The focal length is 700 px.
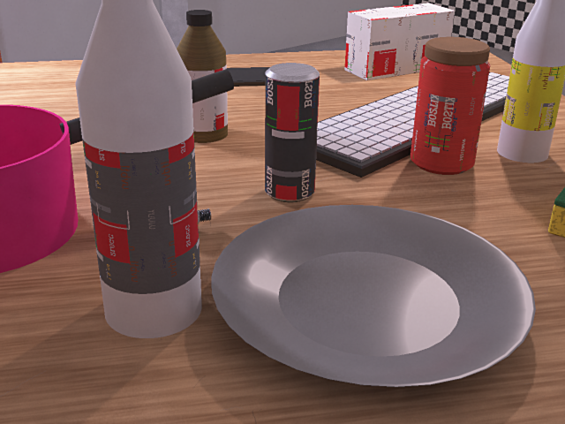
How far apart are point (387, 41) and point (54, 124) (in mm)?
588

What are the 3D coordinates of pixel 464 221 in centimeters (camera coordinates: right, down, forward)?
(18.1, 0.9, 68.9)

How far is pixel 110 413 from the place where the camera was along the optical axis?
451mm

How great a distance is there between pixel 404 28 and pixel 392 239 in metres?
0.554

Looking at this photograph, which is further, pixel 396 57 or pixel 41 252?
pixel 396 57

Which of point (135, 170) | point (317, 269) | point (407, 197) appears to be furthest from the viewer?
point (407, 197)

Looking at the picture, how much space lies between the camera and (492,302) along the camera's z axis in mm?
546

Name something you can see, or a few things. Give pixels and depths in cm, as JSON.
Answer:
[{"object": "bottle", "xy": [202, 63], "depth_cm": 81.1}, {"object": "plate", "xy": [372, 295], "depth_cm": 56.6}, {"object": "box", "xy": [393, 39], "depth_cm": 108.3}, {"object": "jar", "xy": [449, 104], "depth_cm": 74.2}]

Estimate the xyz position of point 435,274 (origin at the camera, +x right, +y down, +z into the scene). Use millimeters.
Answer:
(131, 53, 596)

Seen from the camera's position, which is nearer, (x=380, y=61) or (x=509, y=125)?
(x=509, y=125)

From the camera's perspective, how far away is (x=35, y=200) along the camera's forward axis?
0.589m

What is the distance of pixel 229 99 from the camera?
3.294 ft

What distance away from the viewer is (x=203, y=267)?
0.607 meters

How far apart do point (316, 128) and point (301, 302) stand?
210mm

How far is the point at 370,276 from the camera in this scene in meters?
0.591

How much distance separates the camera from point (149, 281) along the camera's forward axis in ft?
1.627

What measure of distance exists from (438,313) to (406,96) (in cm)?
49.4

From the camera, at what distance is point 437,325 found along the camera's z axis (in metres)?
0.532
